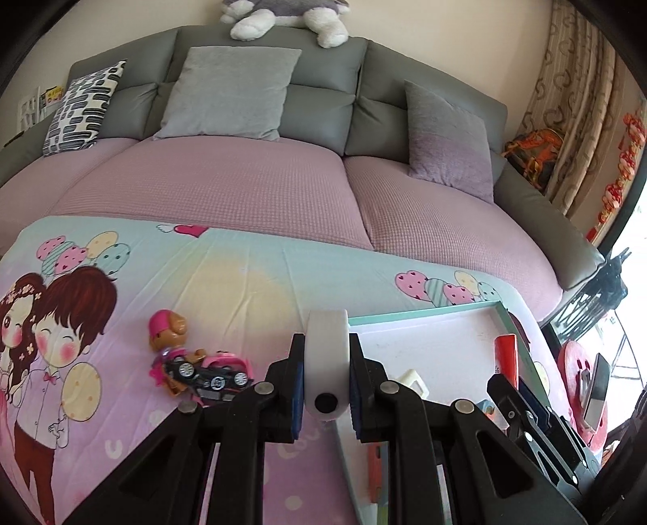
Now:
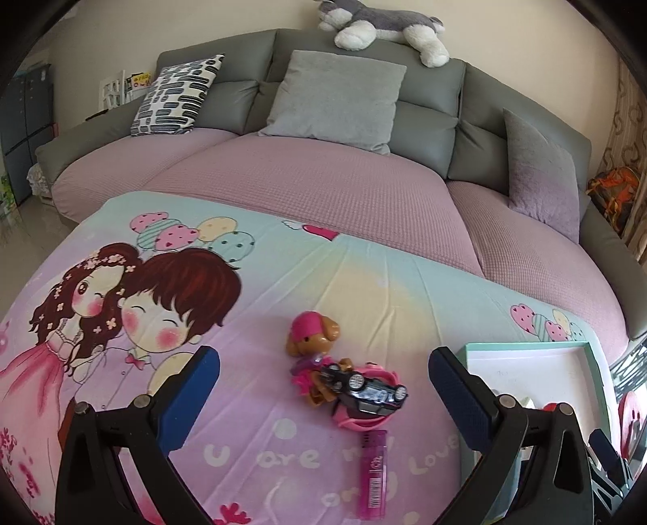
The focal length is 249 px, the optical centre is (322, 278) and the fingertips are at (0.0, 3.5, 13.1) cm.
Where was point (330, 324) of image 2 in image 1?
[176, 319]
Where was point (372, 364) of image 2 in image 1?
[223, 352]
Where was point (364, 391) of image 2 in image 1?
[197, 378]
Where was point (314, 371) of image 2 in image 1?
[162, 364]
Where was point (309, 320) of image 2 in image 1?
[159, 318]
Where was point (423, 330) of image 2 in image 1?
[283, 313]
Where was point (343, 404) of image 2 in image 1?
[192, 392]
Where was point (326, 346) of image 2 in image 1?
[179, 340]
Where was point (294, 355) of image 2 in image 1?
[155, 351]
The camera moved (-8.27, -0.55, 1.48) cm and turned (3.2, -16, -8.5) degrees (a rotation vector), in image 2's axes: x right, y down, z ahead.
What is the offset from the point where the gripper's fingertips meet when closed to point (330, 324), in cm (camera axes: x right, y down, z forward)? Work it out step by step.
Same point in image 1: (176, 319)
Lens distortion: too large to triangulate
Depth ≈ 20.0 cm
Right of the camera = (x - centre x) × depth / focal length = (330 - 322) × 20.0 / 249 = 0.6 cm
Down from the camera = (y - centre y) × depth / focal length = (324 - 278) × 20.0 / 249 = 3.7 cm
From the fingertips = (right, down, depth) - fingertips = (0.6, 3.7, 20.0) - (0.0, 3.5, 13.1) = (0.6, 0.2, 6.9) cm
Between the fingers? no
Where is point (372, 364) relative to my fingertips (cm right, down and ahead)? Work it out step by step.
Same point in image 1: (223, 352)
Lens distortion: too large to triangulate
Depth ≈ 20.1 cm
Right of the camera ≈ 4.3 cm
Down from the camera ≈ 7.4 cm
From the fingertips = (right, down, depth) - fingertips = (4.3, 7.4, 20.1) - (0.0, 3.5, 13.1) = (4.3, 3.9, 7.0) cm
Between the fingers? no
